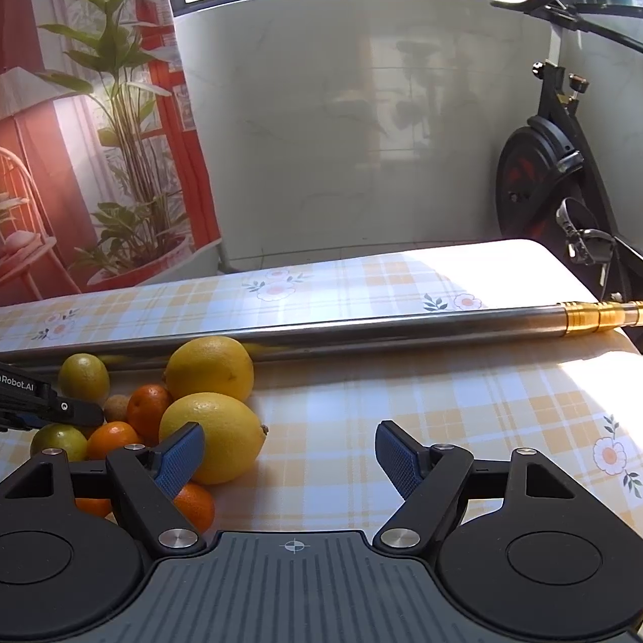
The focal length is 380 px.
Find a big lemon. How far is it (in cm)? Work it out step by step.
Location: (232, 429)
Edges: (183, 397), (244, 471)
Size in pixels = √((244 - 183)² + (471 - 397)²) = 96 px
Actual size ≈ 5.7 cm
Depth = focal length × actual size / size in pixels = 380 × 5.7 / 96 = 22.6 cm
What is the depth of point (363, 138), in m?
1.155
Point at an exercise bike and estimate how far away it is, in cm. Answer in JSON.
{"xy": [553, 199], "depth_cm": 76.9}
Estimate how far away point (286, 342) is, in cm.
28.9
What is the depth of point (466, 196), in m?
1.252
